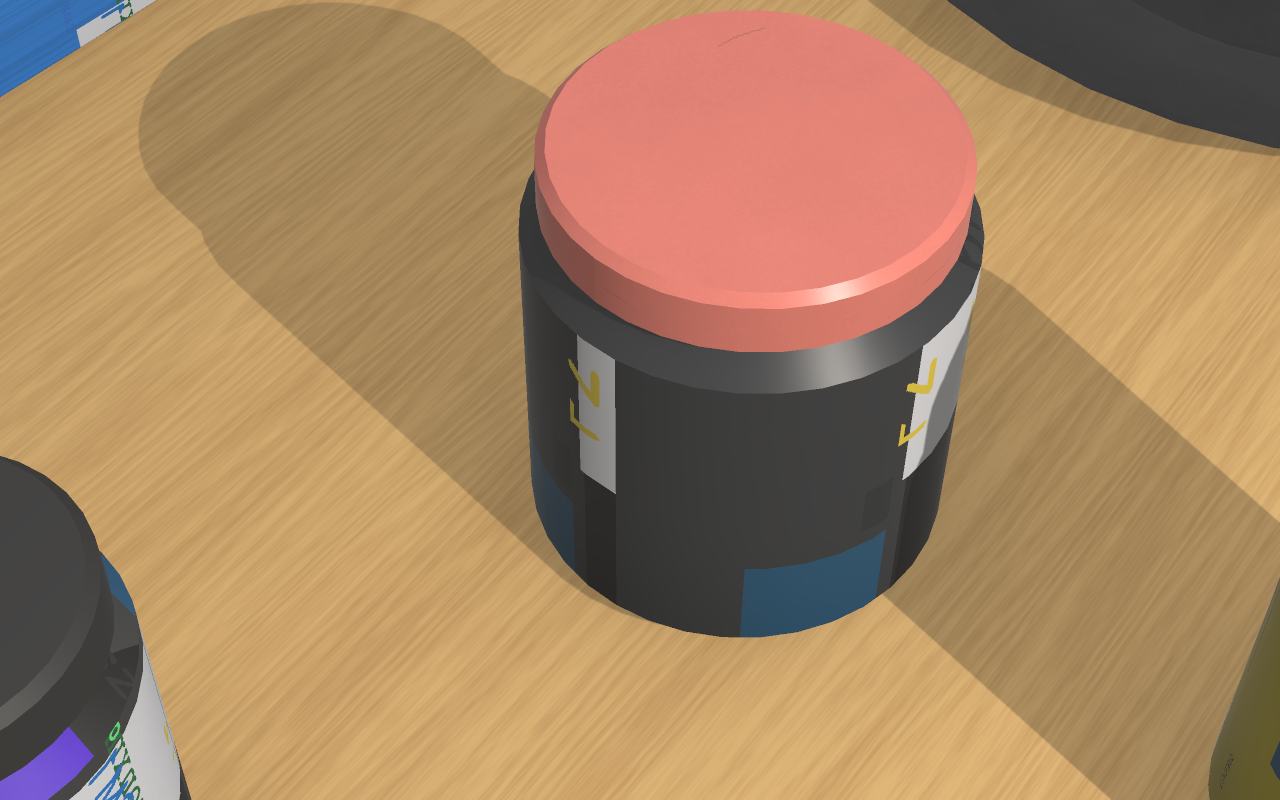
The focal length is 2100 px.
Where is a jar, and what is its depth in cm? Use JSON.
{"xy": [746, 317], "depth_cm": 36.4}
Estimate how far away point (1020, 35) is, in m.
0.538
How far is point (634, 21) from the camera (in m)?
0.572
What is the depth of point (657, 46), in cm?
40.7
